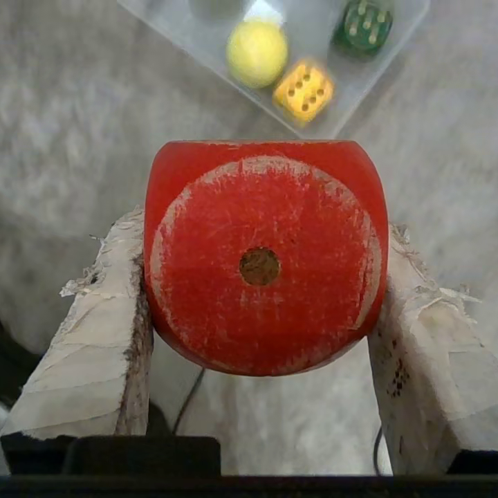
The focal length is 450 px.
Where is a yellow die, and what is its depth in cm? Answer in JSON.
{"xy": [303, 92], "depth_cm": 46.6}
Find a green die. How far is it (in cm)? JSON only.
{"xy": [365, 23], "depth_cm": 45.1}
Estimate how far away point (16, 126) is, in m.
0.529
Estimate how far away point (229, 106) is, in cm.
52.0
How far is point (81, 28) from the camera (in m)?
0.510
